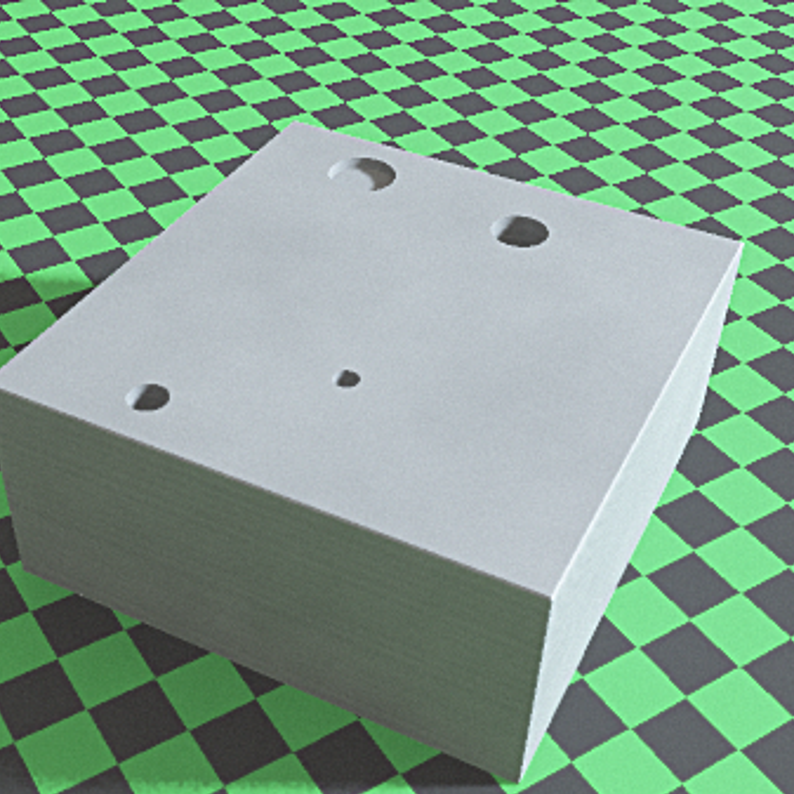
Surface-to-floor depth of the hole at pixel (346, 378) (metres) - 0.004 metres
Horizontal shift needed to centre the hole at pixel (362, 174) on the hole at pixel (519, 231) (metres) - 0.048 metres
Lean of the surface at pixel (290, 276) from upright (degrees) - 90 degrees
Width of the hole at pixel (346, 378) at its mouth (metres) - 0.006 metres
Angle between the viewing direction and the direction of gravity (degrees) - 51 degrees
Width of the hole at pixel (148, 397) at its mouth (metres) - 0.009 metres
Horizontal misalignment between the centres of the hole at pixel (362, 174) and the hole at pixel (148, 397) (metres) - 0.105 metres
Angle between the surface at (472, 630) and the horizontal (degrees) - 90 degrees
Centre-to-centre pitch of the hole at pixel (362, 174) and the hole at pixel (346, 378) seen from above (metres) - 0.087 metres
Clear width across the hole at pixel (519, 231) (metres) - 0.015 metres
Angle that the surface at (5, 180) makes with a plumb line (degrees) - 90 degrees
